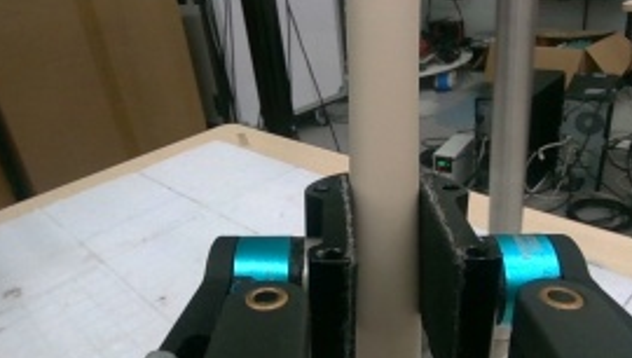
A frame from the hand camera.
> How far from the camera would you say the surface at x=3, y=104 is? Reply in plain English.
The estimated depth of the surface at x=3, y=104 from the camera is 1.64 m.
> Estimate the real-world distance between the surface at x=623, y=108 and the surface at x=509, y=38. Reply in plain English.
Measured in 3D, the distance from the surface at x=623, y=108 to the surface at x=509, y=38 is 2.59 m.
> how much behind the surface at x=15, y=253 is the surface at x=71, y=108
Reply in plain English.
The front-to-back separation from the surface at x=15, y=253 back to the surface at x=71, y=108 is 1.26 m.
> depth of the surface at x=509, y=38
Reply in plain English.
The camera depth at the surface at x=509, y=38 is 0.24 m.
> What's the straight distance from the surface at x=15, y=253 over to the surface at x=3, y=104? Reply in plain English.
The segment joining the surface at x=15, y=253 and the surface at x=3, y=104 has a length of 1.33 m.
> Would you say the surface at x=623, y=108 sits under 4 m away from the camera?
yep
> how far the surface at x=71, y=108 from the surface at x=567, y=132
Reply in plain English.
The segment joining the surface at x=71, y=108 and the surface at x=567, y=132 has a length of 1.71 m.
